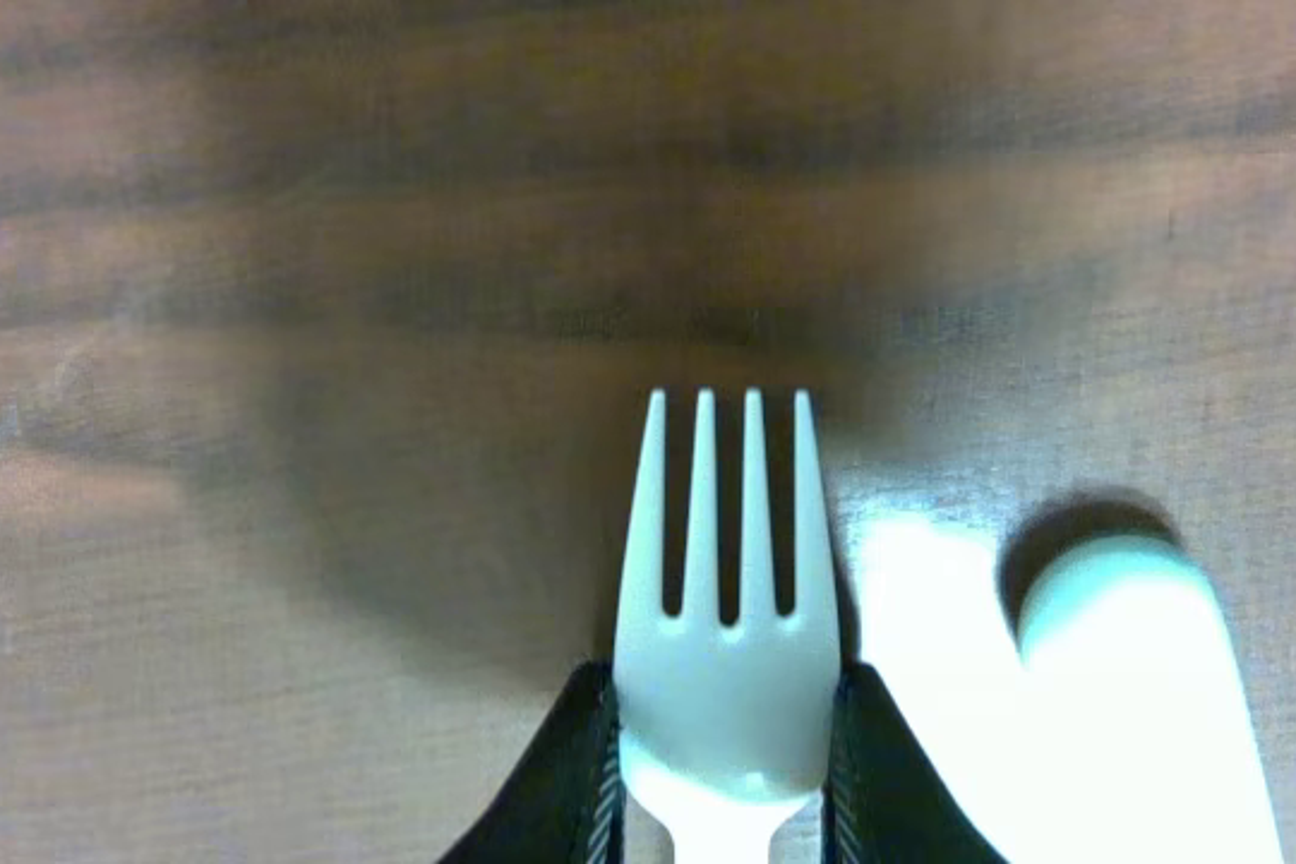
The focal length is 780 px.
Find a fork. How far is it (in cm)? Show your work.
Location: (726, 687)
Edges: (618, 626), (836, 626)
Size in the image = 836 - 618 = 218 px
True size ≈ 2.5 cm
Distance from the camera = focal length * true size / size in the image = 780 * 2.5 / 218 = 8.9 cm
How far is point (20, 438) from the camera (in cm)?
8.8
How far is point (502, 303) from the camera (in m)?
0.08
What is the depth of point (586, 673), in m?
0.09
